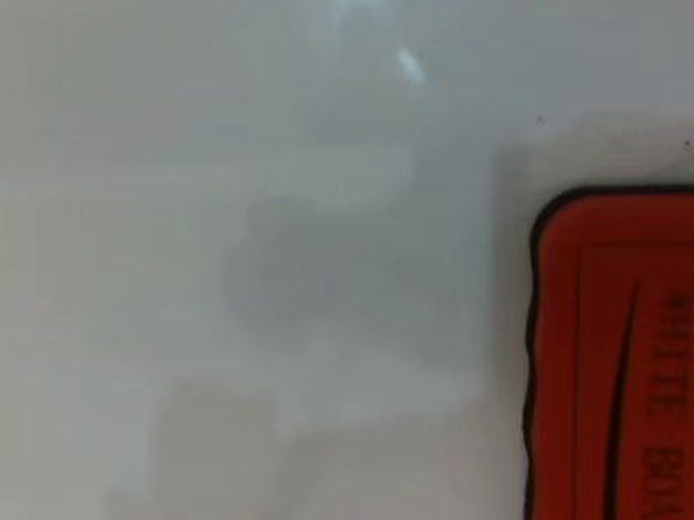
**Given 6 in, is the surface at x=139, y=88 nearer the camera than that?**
No

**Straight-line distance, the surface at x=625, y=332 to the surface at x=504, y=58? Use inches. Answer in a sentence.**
Taking depth into account, the surface at x=625, y=332 and the surface at x=504, y=58 are 2.2 in apart.

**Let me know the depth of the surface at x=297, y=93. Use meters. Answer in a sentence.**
Measured from the camera, the surface at x=297, y=93 is 0.199 m away.

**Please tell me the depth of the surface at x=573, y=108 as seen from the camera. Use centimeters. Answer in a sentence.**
From the viewpoint of this photo, the surface at x=573, y=108 is 19.5 cm away.

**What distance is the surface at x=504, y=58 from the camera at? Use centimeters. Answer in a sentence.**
The surface at x=504, y=58 appears at a camera distance of 19.5 cm.

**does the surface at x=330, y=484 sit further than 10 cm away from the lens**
Yes

